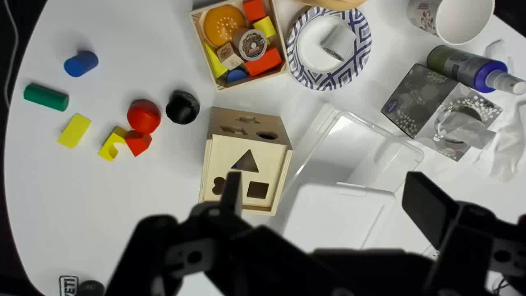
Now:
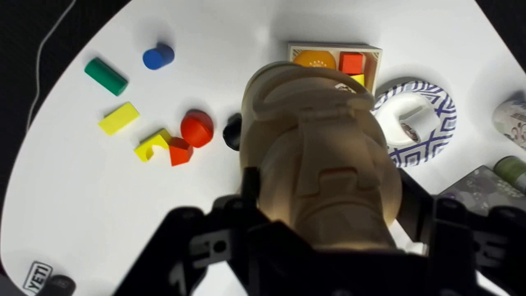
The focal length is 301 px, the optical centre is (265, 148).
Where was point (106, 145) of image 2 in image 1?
[75, 157]
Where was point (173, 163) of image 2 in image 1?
[135, 154]
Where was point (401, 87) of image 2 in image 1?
[305, 15]
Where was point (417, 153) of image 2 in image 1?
[348, 71]
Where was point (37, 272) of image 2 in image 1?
[66, 284]
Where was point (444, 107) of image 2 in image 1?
[354, 19]
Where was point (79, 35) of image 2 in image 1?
hidden
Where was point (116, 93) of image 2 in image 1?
[61, 109]
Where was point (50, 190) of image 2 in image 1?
[46, 213]
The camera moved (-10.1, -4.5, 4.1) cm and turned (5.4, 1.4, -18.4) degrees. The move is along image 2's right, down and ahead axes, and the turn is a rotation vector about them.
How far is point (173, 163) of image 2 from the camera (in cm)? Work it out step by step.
Match in image 1: (135, 154)
Lens distortion: small
Corrected for the turn = (135, 154) rotated by (-5.4, -1.4, 18.4) degrees = (127, 139)
Shift in x = 127 - 173 = -46 px
Pixels from centre = 127 - 265 = -138 px
Depth = (focal length * move right - pixels from centre * move ahead) / shift = (301 * (-10.1) - (-138) * 4.1) / (-46) = (-3040.1 - (-565.8)) / (-46) = -2474.3 / (-46) = 53.8 cm
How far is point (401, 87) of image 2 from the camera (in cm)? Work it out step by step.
Match in image 1: (305, 15)
Lens distortion: small
Corrected for the turn = (305, 15) rotated by (-5.4, -1.4, 18.4) degrees = (330, 65)
Shift in x = 330 - 401 = -71 px
Pixels from centre = 330 - 265 = 65 px
Depth = (focal length * move right - pixels from centre * move ahead) / shift = (301 * (-10.1) - 65 * 4.1) / (-71) = (-3040.1 - 266.5) / (-71) = -3306.6 / (-71) = 46.6 cm
